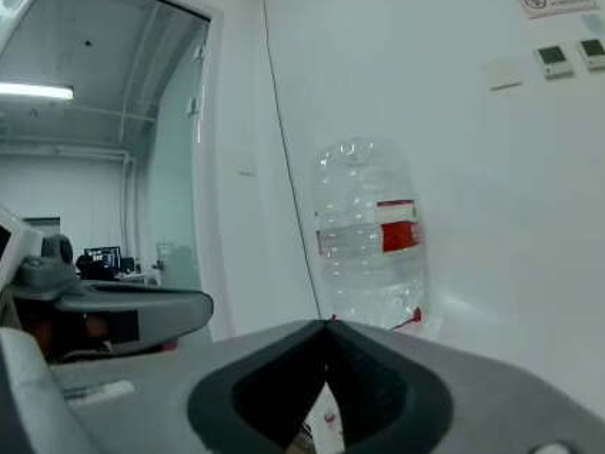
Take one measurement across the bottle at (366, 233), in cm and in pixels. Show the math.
True size ≈ 22.6 cm
Endpoints: (319, 240), (418, 227)
Size in the image = √((418 - 319)² + (240 - 227)²) = 100 px
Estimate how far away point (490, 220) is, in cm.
47.8
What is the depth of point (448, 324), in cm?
52.9
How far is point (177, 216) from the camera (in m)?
0.964
